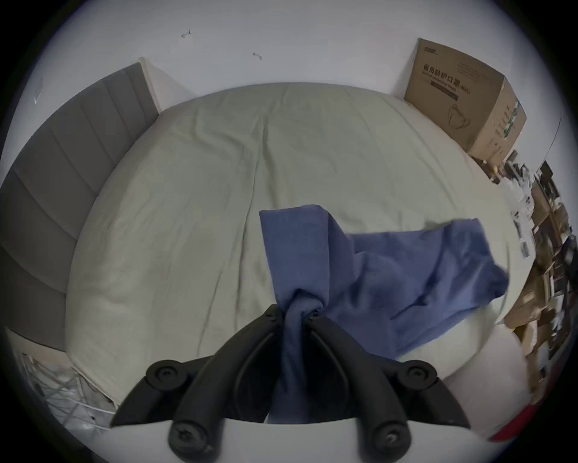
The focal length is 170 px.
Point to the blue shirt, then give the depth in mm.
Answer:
(391, 276), 200 mm

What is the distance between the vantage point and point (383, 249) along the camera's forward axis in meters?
0.229

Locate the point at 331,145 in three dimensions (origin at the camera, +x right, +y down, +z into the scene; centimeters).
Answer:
(10.0, -20.7, 36.5)

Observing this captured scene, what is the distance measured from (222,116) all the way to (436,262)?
2.436 feet

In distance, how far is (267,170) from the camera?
1.052 feet

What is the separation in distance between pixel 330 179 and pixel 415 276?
22.2 cm

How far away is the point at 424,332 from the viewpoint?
168 millimetres

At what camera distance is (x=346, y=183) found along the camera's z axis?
299mm

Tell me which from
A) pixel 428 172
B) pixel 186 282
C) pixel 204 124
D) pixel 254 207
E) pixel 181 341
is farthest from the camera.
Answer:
pixel 204 124

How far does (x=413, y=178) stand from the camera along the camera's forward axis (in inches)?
12.26

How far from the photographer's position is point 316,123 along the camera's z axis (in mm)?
425

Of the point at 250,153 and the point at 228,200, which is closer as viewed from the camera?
the point at 228,200

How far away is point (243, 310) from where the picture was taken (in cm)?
19.8

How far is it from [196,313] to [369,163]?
0.423 m

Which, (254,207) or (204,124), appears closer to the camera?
(254,207)

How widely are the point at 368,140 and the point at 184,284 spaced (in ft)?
1.682

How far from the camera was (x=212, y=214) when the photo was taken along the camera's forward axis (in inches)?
10.75

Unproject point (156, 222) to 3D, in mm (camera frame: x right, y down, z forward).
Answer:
(-260, -19, 271)
